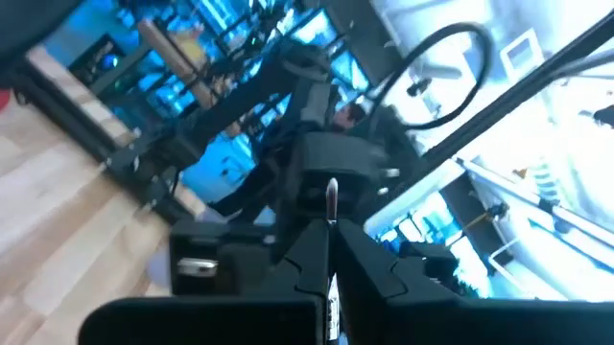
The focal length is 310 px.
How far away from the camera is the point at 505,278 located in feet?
14.974

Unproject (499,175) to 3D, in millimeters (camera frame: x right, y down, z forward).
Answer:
(2037, 4, 3302)

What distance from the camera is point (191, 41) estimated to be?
2180 mm

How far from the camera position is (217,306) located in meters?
0.035

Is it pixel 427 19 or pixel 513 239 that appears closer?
pixel 427 19

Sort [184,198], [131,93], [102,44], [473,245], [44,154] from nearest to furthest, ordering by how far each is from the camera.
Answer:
[44,154], [184,198], [102,44], [131,93], [473,245]

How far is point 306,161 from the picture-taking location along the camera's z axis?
7.11 inches

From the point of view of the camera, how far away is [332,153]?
18.8 cm

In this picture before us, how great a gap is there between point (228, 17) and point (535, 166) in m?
3.646

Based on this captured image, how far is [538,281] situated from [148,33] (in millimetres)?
5464

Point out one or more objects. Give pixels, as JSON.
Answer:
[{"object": "thin dark paintbrush", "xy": [331, 196]}]

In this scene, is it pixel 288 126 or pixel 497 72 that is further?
pixel 497 72

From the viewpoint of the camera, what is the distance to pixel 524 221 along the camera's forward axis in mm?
4240

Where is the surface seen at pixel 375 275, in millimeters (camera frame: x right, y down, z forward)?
(14, 22, 67)

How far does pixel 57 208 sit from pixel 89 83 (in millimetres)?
2008

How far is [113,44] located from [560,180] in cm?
413.5

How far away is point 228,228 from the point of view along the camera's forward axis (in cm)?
20.0

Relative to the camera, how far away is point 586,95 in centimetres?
259.2
